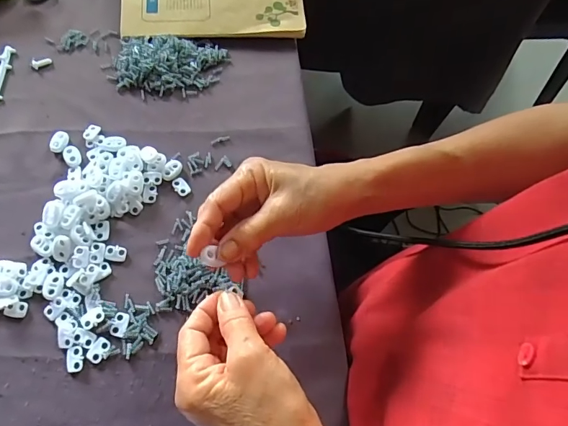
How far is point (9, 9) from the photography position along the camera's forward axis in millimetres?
444

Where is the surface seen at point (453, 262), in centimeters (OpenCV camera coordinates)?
(12.7, 3.6, 34.3)

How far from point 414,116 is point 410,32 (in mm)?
376

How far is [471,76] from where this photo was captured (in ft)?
2.539

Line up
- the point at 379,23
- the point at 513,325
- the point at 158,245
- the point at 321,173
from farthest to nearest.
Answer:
1. the point at 379,23
2. the point at 158,245
3. the point at 321,173
4. the point at 513,325

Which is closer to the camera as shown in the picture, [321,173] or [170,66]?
[321,173]

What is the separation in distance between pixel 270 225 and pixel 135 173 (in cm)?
16.1

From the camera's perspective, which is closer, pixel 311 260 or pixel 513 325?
pixel 513 325

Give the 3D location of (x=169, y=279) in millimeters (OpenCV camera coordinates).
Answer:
(-98, 56, 356)

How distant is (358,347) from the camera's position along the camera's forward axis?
36.1 centimetres

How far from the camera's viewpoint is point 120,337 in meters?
0.335

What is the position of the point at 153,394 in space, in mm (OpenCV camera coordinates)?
(-101, 138, 326)

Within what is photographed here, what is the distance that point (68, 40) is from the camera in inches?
17.16

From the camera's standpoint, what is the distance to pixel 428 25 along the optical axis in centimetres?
67.0

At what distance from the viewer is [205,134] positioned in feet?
1.373

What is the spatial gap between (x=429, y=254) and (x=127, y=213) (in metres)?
0.261

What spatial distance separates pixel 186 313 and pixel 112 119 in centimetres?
20.9

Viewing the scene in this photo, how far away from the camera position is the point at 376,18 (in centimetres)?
64.1

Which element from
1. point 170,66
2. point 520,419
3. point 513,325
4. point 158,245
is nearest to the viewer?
point 520,419

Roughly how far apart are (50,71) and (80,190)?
6.15 inches

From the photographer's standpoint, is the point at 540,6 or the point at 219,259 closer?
the point at 219,259

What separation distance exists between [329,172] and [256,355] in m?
0.137

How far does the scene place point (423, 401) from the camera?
296 mm
